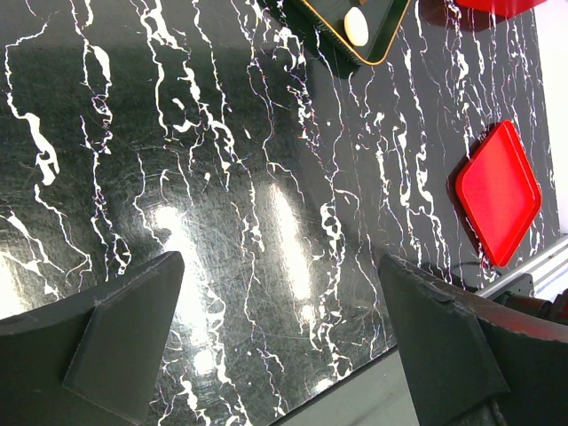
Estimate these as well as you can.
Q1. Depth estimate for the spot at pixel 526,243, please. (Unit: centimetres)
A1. Approximately 62.4 centimetres.

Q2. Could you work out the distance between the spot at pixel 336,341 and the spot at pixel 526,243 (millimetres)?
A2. Approximately 455 millimetres.

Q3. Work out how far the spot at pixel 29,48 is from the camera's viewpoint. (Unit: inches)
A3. Approximately 9.8 inches.

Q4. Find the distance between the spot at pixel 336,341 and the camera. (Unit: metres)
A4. Approximately 0.395 metres.

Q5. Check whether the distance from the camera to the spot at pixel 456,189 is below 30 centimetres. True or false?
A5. False.

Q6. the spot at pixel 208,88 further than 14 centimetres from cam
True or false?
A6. True.

